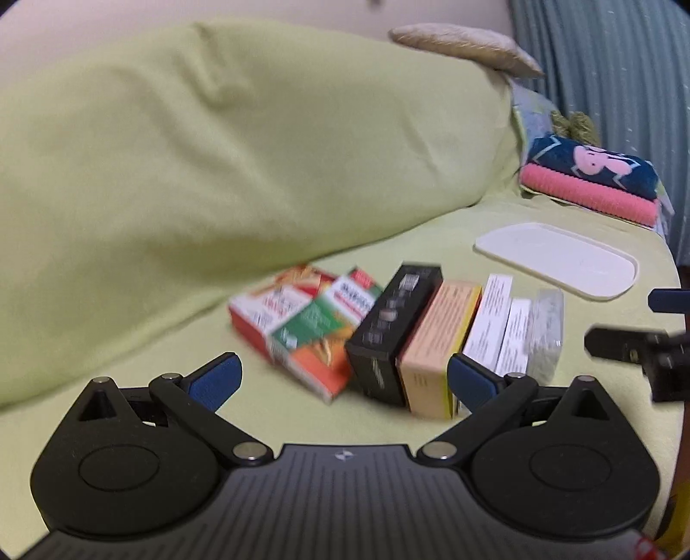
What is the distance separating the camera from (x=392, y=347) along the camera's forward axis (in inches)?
9.89

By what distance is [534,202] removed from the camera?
0.846 meters

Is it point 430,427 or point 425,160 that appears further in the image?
point 425,160

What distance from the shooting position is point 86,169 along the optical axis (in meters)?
0.303

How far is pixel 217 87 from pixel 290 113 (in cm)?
12.6

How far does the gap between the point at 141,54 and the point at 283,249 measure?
40.8 cm

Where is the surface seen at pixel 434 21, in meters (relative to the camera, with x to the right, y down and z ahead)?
(0.374, -1.101, 1.006)

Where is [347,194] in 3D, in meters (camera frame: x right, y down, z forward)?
(0.003, -0.151, 0.559)

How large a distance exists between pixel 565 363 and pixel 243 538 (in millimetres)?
339

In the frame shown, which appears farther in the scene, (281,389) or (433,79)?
(433,79)

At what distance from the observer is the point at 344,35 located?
499mm

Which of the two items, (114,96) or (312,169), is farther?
(312,169)

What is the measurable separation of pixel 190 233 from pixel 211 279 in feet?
0.281

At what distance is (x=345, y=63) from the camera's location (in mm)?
490

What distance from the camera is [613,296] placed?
0.330 meters

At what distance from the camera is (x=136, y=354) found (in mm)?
365

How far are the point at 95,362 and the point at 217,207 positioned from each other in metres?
0.290

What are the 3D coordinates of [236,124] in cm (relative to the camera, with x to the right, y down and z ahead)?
(-16.5, -23.2, 42.3)

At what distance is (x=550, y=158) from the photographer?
2.810 feet

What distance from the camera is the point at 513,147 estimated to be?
921mm

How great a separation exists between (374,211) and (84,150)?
1.661ft

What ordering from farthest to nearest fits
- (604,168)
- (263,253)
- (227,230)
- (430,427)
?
(604,168) → (263,253) → (227,230) → (430,427)

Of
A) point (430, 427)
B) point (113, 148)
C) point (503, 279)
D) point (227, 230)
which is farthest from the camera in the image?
point (227, 230)
